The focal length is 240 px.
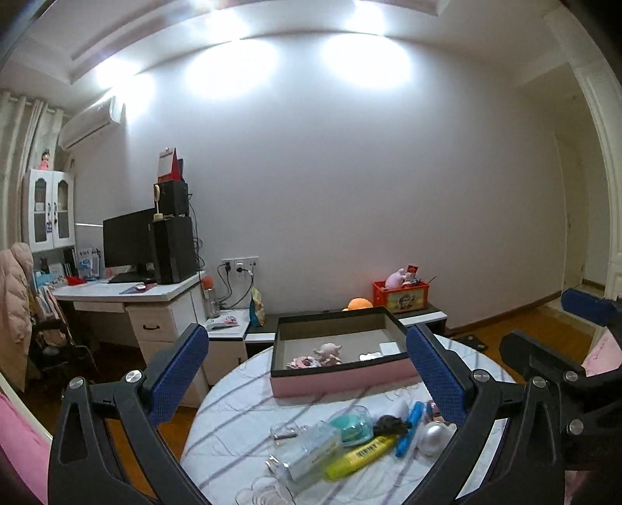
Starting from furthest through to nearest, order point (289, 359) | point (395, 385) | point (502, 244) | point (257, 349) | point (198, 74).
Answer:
point (502, 244) → point (198, 74) → point (257, 349) → point (289, 359) → point (395, 385)

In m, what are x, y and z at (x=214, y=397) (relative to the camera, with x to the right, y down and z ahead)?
(-0.161, 0.251, 0.348)

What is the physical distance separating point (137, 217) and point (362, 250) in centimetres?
151.8

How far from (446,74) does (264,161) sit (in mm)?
1756

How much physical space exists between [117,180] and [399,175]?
2.129 m

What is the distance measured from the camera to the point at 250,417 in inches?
11.97

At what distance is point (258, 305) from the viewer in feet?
4.498

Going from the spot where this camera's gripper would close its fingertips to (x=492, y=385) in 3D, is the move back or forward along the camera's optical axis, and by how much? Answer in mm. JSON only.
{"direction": "back", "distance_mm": 78}

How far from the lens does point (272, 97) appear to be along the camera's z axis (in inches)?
53.68

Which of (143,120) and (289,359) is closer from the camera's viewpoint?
(289,359)

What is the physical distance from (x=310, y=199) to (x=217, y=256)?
0.701 m

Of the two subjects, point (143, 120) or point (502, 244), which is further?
point (502, 244)

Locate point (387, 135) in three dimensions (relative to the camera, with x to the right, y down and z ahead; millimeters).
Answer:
(558, -820, 1420)

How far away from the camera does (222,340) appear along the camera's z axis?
3.809 ft

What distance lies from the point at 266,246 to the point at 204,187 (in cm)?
57.8

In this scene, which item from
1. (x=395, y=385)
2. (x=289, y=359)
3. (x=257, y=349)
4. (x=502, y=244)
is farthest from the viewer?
(x=502, y=244)

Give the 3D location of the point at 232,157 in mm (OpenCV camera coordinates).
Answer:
(-476, -637, 1414)

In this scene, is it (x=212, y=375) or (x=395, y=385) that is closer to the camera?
(x=395, y=385)

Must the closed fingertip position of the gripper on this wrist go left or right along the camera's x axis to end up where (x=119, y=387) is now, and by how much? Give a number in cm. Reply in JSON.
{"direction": "left", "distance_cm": 6.1}

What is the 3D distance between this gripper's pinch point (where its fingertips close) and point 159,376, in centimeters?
8.4

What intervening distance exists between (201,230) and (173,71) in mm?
1409

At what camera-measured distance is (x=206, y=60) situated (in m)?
1.295

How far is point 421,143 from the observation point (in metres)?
1.431

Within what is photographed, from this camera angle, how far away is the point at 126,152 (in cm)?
137.9

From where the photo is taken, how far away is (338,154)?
1.431 meters

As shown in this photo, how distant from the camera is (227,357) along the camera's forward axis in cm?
118.0

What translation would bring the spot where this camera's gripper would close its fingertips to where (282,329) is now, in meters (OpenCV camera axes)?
(-0.057, 0.148, 0.444)
